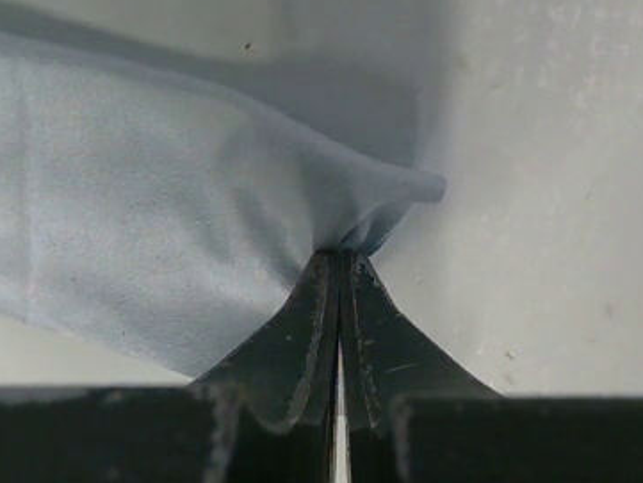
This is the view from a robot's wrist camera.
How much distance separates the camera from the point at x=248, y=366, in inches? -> I'd estimate 3.5 inches.
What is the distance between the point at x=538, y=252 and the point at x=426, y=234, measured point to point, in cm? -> Just about 2.4 centimeters.
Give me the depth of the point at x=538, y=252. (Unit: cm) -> 14.3 centimeters, roughly.
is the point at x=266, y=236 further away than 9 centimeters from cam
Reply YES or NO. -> YES
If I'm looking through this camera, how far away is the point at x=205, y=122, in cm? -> Around 13.4 centimeters.
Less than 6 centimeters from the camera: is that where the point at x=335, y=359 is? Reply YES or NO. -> NO
